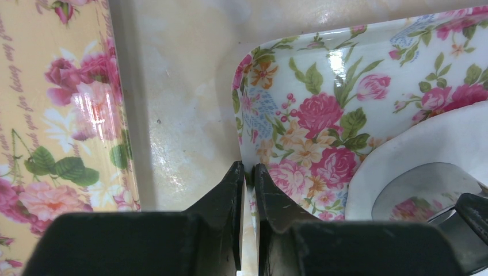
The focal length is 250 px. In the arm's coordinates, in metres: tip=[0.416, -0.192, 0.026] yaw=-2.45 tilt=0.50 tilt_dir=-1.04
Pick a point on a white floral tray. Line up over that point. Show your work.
White floral tray: at (334, 89)
Spot straight below the gripper: (247, 168)
Error right in the picture ≈ 0.049 m
Error up in the picture ≈ 0.047 m
Picture right, in the arm's axes = (cos(yaw), sin(yaw)) = (cos(-2.45), sin(-2.45)) = (-0.770, -0.638)
Picture up, in the arm's axes = (-sin(yaw), cos(yaw)) = (0.638, -0.770)
Move = error right × picture right + error up × picture up = 0.049 × (-0.770, -0.638) + 0.047 × (0.638, -0.770) = (-0.008, -0.067) m
New position = tip + move = (0.416, -0.192) + (-0.008, -0.067) = (0.408, -0.259) m
Distance to move = √((-0.008)² + (-0.067)²) = 0.067 m
Lined up before moving (within 0.02 m)? 0.067 ≥ 0.02, so no
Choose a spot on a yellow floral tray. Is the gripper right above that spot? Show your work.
Yellow floral tray: at (67, 173)
Spot straight below the gripper: (247, 168)
Error right in the picture ≈ -0.104 m
Error up in the picture ≈ 0.001 m
Picture right, in the arm's axes = (cos(yaw), sin(yaw)) = (cos(-2.45), sin(-2.45)) = (-0.770, -0.638)
Picture up, in the arm's axes = (-sin(yaw), cos(yaw)) = (0.638, -0.770)
Move = error right × picture right + error up × picture up = -0.104 × (-0.770, -0.638) + 0.001 × (0.638, -0.770) = (0.081, 0.066) m
New position = tip + move = (0.416, -0.192) + (0.081, 0.066) = (0.497, -0.126) m
Distance to move = √(0.081² + 0.066²) = 0.104 m
Lined up (within 0.02 m)? 0.104 ≥ 0.02, so no
